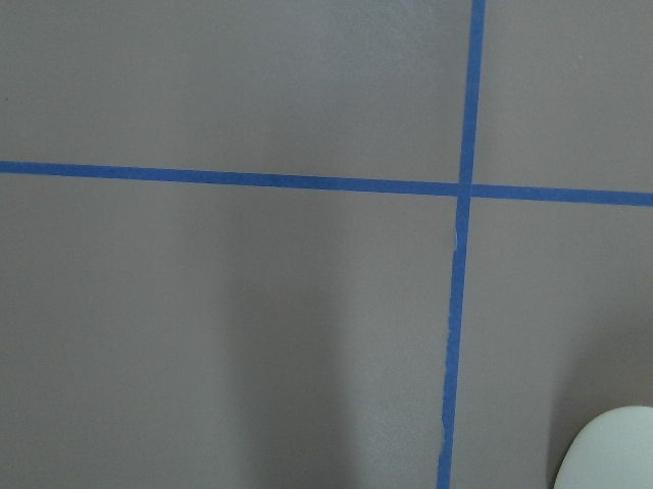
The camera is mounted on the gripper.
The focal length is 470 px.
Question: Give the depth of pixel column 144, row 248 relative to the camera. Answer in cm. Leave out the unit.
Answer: 38.8

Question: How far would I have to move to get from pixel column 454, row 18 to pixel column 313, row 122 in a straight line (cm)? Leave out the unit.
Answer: 13.2

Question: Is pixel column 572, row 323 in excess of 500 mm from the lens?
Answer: Nope.

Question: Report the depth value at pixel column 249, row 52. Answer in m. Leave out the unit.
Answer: 0.375

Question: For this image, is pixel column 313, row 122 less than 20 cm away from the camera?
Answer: Nope.

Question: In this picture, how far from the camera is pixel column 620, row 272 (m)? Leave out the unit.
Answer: 0.354

